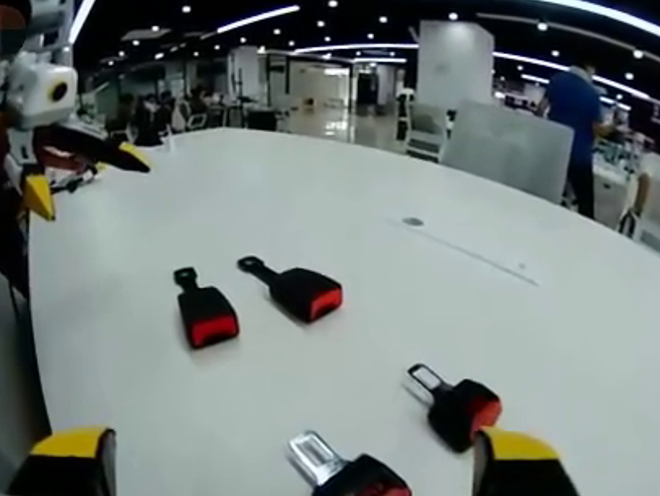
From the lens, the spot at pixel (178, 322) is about 32.1 cm away.
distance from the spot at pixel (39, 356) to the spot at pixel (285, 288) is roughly 27.6 cm
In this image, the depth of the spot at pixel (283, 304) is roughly 35.6 cm.
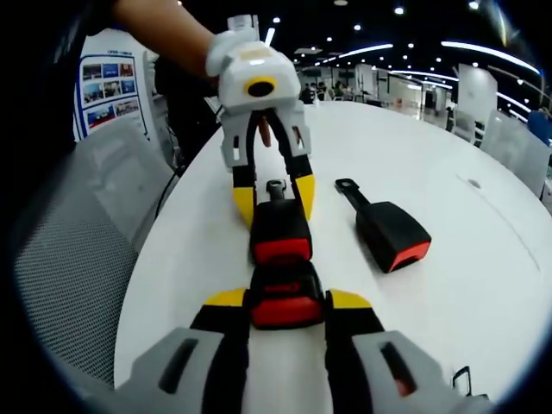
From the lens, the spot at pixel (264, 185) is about 26.9 cm away.
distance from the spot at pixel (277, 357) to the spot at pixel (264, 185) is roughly 22.4 cm
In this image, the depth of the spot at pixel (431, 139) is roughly 45.6 cm.
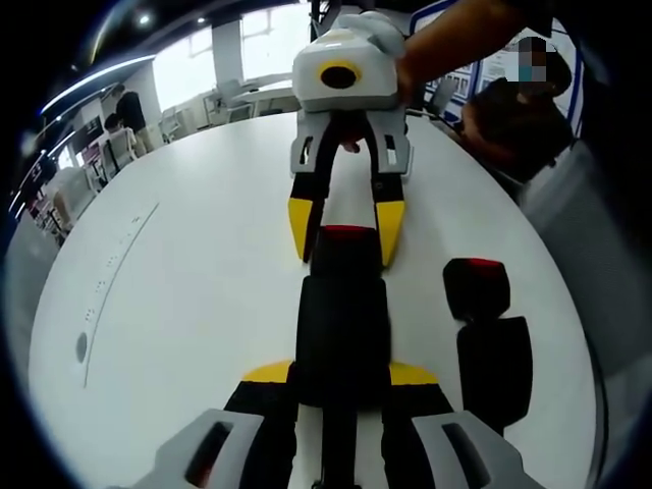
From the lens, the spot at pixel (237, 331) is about 13.6 cm away.
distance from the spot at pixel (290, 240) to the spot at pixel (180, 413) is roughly 17.2 cm
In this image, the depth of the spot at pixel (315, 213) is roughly 16.6 cm.
